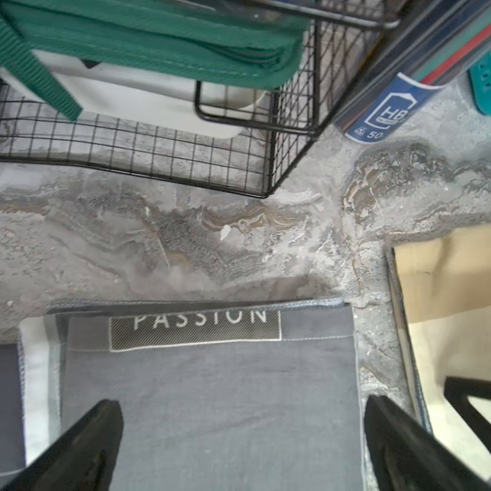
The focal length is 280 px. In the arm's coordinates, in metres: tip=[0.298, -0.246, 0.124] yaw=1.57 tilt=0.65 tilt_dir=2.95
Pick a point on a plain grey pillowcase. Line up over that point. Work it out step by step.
Plain grey pillowcase: at (210, 375)
Going straight down, the gripper lands at: (222, 347)
Offset right in the image ≈ -0.009 m
Offset up in the image ≈ -0.018 m
Image right, in the arm's axes = (cos(yaw), sin(yaw)) = (cos(1.57), sin(1.57)) = (0.001, 1.000)
Image up, in the arm's axes = (-sin(yaw), cos(yaw)) = (-1.000, 0.001)
Move = offset right × image right + offset up × image up = -0.009 × (0.001, 1.000) + (-0.018) × (-1.000, 0.001) = (0.018, -0.009) m
New position = tip + move = (0.298, -0.246) + (0.018, -0.009) = (0.316, -0.255) m
Distance to move = √(0.018² + (-0.009)²) = 0.02012 m
Already lined up (within 0.02 m)? 0.02012 ≥ 0.02, so no
